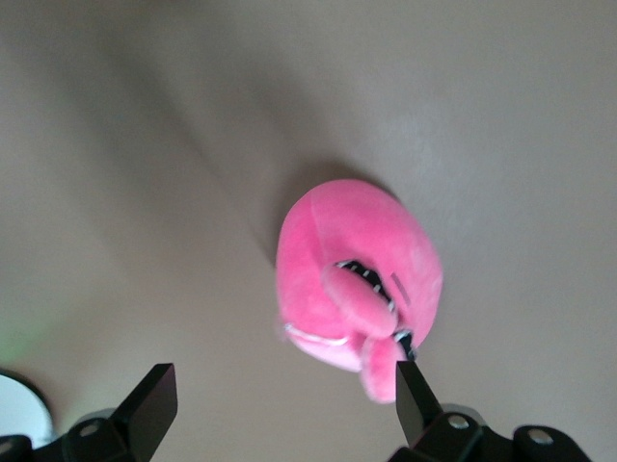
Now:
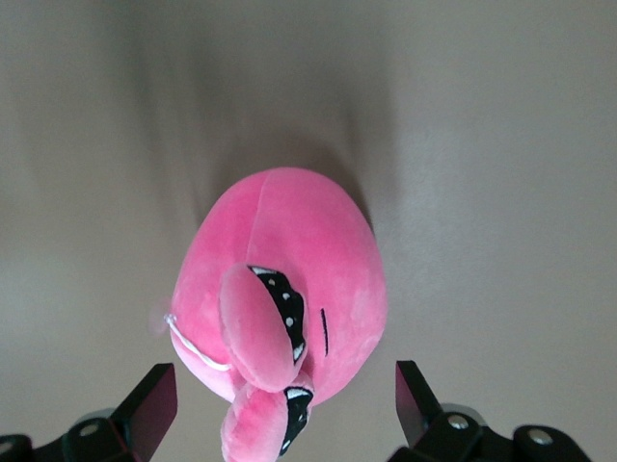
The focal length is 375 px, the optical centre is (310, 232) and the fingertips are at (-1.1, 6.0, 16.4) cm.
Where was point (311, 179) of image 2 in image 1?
[341, 185]
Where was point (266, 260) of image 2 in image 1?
[340, 256]
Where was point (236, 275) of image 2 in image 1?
[331, 272]
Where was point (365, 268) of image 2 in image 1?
[409, 232]
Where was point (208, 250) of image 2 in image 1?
[295, 267]
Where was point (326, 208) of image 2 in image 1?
[363, 202]
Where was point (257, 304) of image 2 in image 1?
[354, 283]
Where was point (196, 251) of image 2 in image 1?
[285, 272]
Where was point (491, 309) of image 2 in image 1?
[519, 224]
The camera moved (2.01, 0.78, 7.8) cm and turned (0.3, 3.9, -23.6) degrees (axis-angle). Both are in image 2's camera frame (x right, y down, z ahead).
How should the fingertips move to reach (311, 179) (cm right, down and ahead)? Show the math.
In image 1: (341, 185)
Lens distortion: small
Corrected for the turn = (341, 185) rotated by (-0.3, -3.9, 23.6) degrees = (332, 198)
Parallax in x = 332 - 311 = 21 px
Pixels from centre = 332 - 310 = 22 px
Depth = (focal length * move right - pixels from centre * move ahead) / parallax = (375 * 2.01 - 22 * 7.8) / 21 = (753.75 - 171.6) / 21 = 582.15 / 21 = 27.7 cm
Right of the camera = (x - centre x) * depth / focal length = (311 - 310) * 27.7 / 375 = 0.1 cm
Down from the camera = (y - centre y) * depth / focal length = (179 - 232) * 27.7 / 375 = -3.9 cm
From the fingertips = (right, down, depth) - fingertips = (0.1, -3.9, 27.7) - (-1.1, 6.0, 16.4) = (1.2, -9.9, 11.3) cm
Would the fingertips close on that exact spot? no
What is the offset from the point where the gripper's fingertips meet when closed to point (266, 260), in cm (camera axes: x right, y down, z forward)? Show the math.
In image 1: (340, 256)
Lens distortion: small
Corrected for the turn = (340, 256) rotated by (-0.3, -3.9, 23.6) degrees = (303, 263)
Parallax in x = 303 - 266 = 37 px
Pixels from centre = 303 - 310 = -7 px
Depth = (focal length * move right - pixels from centre * move ahead) / parallax = (375 * 2.01 - (-7) * 7.8) / 37 = (753.75 - (-54.6)) / 37 = 808.35 / 37 = 21.8 cm
Right of the camera = (x - centre x) * depth / focal length = (266 - 310) * 21.8 / 375 = -2.6 cm
Down from the camera = (y - centre y) * depth / focal length = (260 - 232) * 21.8 / 375 = 1.6 cm
From the fingertips = (right, down, depth) - fingertips = (-2.6, 1.6, 21.8) - (-1.1, 6.0, 16.4) = (-1.5, -4.4, 5.4) cm
Would the fingertips close on that exact spot? no
